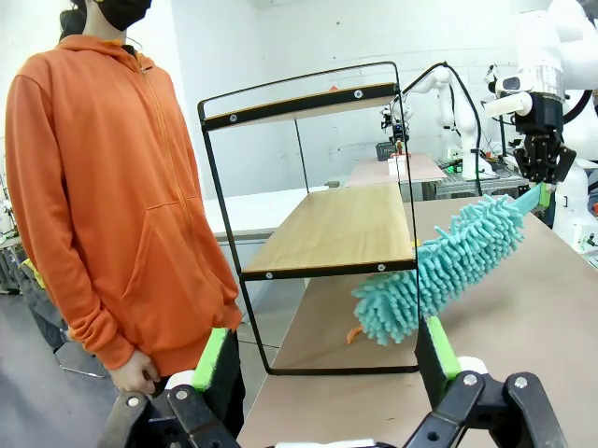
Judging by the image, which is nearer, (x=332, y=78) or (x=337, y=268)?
(x=337, y=268)

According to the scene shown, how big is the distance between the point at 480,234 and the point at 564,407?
0.845 feet

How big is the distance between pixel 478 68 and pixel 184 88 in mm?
2897

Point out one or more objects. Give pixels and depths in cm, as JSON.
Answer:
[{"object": "teal duster", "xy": [448, 267], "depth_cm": 41.1}, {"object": "shelf", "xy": [328, 230], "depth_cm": 47.7}]

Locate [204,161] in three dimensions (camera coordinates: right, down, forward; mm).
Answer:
(-605, -434, 2062)

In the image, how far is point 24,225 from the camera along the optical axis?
1.321 feet

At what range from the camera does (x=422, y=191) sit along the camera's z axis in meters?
2.347

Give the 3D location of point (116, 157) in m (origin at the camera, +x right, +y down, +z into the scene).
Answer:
(-0.295, -0.116, 0.483)

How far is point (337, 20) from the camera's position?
3074 mm

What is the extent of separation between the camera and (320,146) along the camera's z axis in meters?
3.564

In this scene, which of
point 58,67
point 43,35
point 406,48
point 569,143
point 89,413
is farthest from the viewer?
point 406,48

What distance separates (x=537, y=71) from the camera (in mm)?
407

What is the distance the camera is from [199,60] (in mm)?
2006

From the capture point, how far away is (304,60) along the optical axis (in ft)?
10.758

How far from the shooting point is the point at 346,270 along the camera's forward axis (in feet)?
1.183

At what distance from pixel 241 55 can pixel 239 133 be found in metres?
0.779

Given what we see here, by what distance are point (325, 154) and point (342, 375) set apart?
3.335 m

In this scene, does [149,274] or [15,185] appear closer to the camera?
[15,185]
